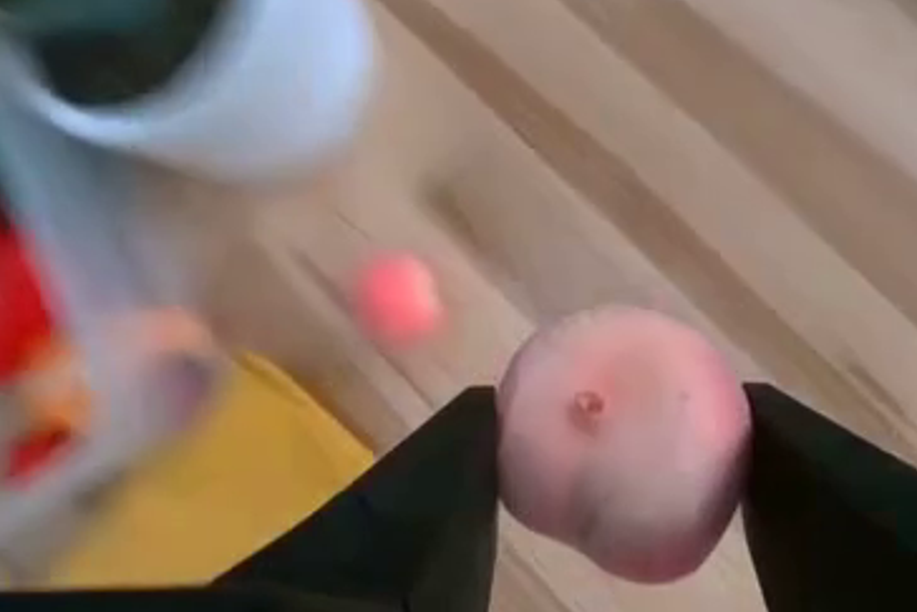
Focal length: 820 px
Is the small pink round toy fruit at column 626, row 421 over 2 centimeters across? Format: JSON Answer: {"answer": true}
Horizontally in the photo, is the path from the white plant pot at column 250, row 114 to the small pink round toy fruit at column 626, row 421 to the right or to the left? Format: JSON Answer: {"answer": "right"}
The white plant pot at column 250, row 114 is staying where it is; to get the small pink round toy fruit at column 626, row 421 there, must it go farther from the camera or closer to it? Format: JSON Answer: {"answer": "farther"}
Is the white plant pot at column 250, row 114 down or up from the small pink round toy fruit at column 626, row 421 as it appears in the image? Format: JSON Answer: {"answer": "up"}
